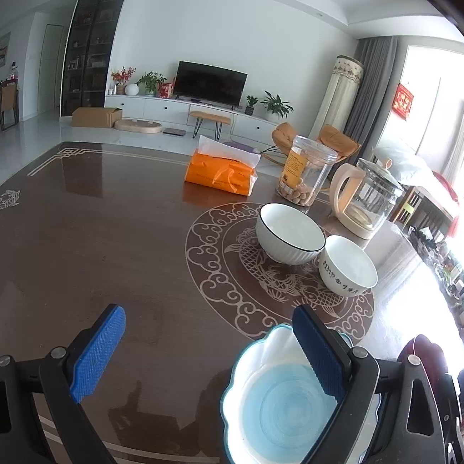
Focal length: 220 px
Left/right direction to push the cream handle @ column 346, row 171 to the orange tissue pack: left.
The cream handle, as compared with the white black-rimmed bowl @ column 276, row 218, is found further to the right in the image.
